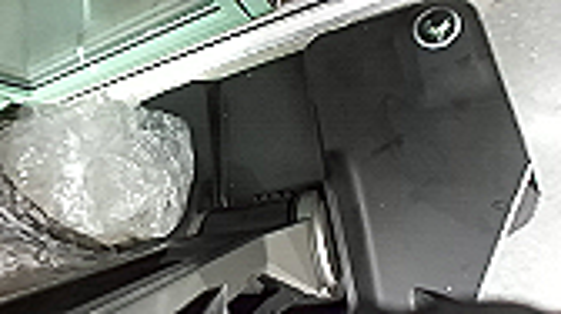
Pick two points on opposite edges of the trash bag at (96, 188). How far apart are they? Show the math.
Real size: about 15.8 cm
Edges: (96, 98), (96, 238)
Size in the image = 238 - 98 = 140 px
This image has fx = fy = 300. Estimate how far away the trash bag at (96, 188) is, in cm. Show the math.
Distance from the camera = focal length * real size / size in the image = 300 * 15.8 / 140 = 33.9 cm
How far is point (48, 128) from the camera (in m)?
0.31
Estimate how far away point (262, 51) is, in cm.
76.6
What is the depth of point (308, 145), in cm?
44.9
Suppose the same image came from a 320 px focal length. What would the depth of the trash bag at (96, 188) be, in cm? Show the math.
Distance from the camera = focal length * real size / size in the image = 320 * 15.8 / 140 = 36.1 cm
